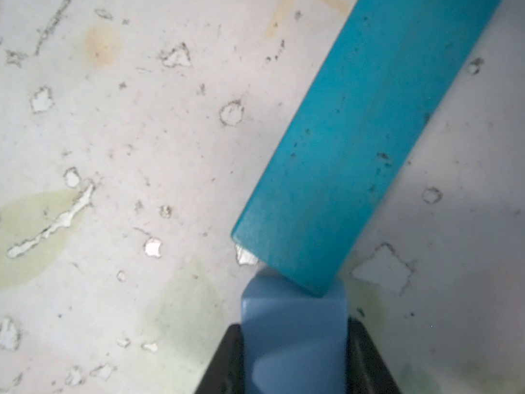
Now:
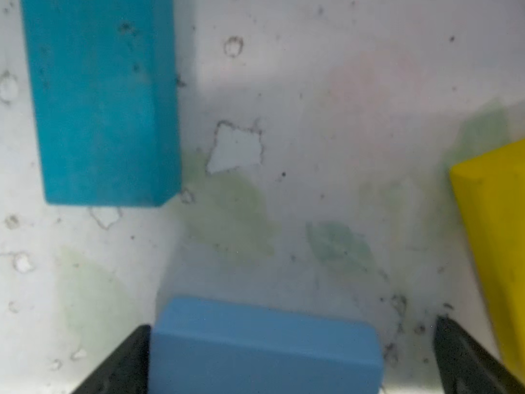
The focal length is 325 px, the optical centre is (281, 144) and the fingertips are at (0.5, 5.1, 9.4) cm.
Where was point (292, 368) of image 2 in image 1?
out of view
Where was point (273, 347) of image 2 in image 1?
out of view
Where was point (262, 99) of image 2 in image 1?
[430, 248]
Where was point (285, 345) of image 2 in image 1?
out of view
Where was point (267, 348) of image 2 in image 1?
out of view
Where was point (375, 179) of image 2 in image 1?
[484, 364]
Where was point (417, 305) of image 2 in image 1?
out of view
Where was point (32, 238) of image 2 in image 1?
[173, 233]
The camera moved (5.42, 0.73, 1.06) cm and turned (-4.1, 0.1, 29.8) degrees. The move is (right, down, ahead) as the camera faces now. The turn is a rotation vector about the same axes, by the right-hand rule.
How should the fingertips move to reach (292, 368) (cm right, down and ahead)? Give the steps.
Match in image 1: out of view, so can't triangulate
Estimated depth ≈ 8.1 cm
Right of the camera ≈ 0.3 cm
Down from the camera ≈ 5.2 cm
From the fingertips = (right, down, depth) - fingertips = (0.3, 5.2, 8.1) - (0.5, 5.1, 9.4) = (-0.2, 0.1, -1.3) cm
Between the fingers? yes
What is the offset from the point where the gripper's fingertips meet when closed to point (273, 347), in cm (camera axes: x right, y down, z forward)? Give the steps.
Match in image 1: out of view, so can't triangulate
Estimated depth ≈ 8.2 cm
Right of the camera ≈ -0.2 cm
Down from the camera ≈ 4.7 cm
From the fingertips = (right, down, depth) - fingertips = (-0.2, 4.7, 8.2) - (0.5, 5.1, 9.4) = (-0.7, -0.4, -1.2) cm
Between the fingers? yes
